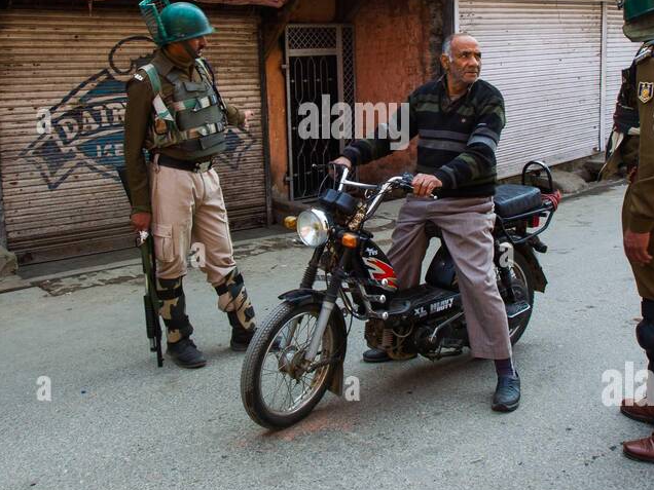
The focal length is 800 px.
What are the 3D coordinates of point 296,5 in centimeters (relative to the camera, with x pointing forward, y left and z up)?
(961, 37, 293)

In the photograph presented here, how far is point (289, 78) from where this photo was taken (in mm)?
10549

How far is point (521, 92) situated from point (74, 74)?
22.9 feet

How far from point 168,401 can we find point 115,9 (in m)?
5.43

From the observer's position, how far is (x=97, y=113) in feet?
28.0

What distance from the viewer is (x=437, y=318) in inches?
171

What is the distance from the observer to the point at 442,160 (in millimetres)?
4259

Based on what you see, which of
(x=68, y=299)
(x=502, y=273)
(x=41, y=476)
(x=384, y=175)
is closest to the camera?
(x=41, y=476)

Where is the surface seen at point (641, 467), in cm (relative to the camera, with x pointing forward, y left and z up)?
(352, -136, -96)

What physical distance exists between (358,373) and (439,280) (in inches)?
29.6

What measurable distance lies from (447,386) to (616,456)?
108 cm

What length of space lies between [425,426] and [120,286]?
3.98 metres

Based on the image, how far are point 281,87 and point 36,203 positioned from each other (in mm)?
3522

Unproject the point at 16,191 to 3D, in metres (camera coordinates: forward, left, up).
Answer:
(8.12, 3.10, 0.55)

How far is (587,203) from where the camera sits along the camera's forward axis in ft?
35.2

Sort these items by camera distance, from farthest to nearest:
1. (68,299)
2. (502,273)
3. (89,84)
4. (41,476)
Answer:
(89,84) > (68,299) > (502,273) > (41,476)

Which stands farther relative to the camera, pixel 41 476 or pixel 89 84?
pixel 89 84

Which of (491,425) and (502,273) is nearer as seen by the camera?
(491,425)

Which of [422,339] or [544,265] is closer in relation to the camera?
[422,339]

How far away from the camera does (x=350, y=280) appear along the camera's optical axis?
3999 millimetres

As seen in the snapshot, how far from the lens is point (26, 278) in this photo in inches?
296

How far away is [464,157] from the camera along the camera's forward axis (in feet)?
13.1

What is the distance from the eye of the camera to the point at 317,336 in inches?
155
